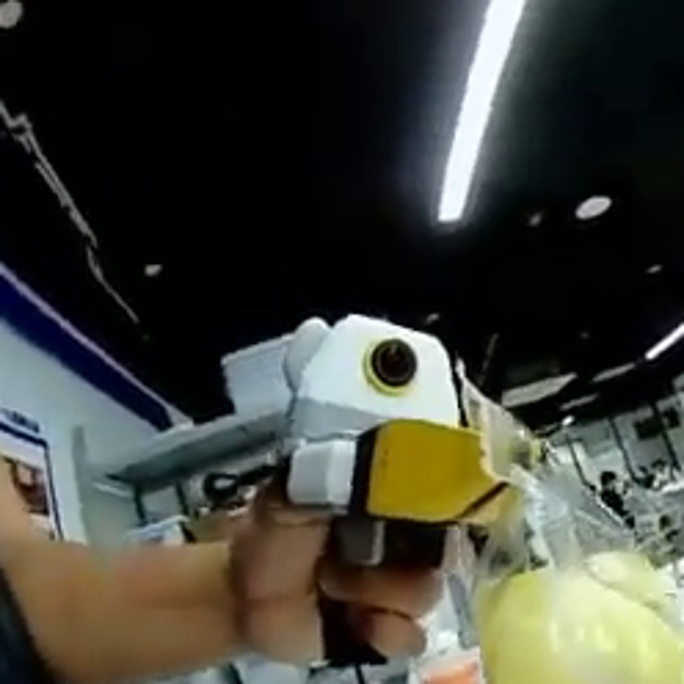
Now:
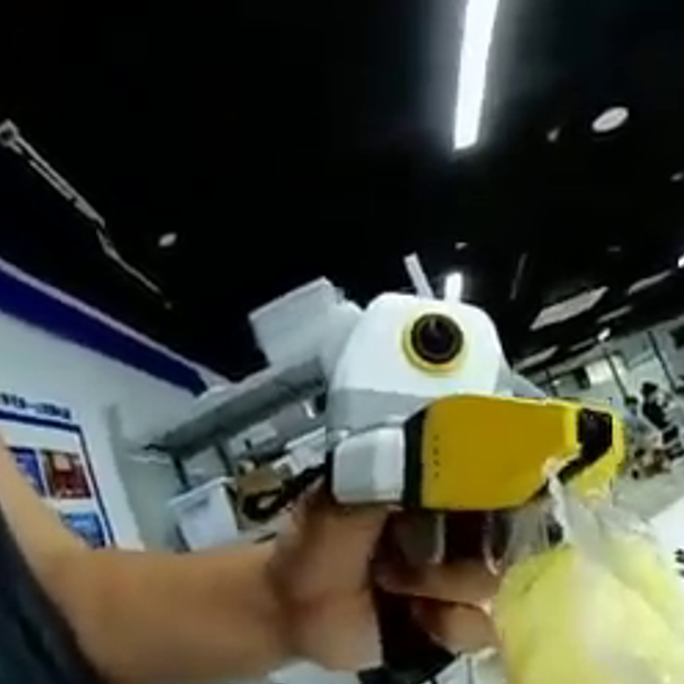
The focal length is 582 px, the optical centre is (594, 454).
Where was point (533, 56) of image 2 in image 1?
[525, 137]
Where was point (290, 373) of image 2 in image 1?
[254, 423]
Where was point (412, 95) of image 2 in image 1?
[404, 159]
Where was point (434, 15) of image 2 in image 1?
[436, 84]
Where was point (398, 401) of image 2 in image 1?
[354, 416]
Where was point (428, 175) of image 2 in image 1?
[410, 244]
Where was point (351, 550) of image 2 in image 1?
[299, 552]
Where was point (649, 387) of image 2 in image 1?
[608, 475]
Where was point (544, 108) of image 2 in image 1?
[531, 190]
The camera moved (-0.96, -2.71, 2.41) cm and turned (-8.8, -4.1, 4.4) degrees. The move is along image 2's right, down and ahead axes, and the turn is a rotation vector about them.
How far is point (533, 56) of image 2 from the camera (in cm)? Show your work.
In image 1: (525, 137)
Lens distortion: too large to triangulate
Depth ≈ 229.0 cm
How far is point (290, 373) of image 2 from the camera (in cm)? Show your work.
In image 1: (254, 423)
Lens distortion: too large to triangulate
Depth ≈ 203.2 cm
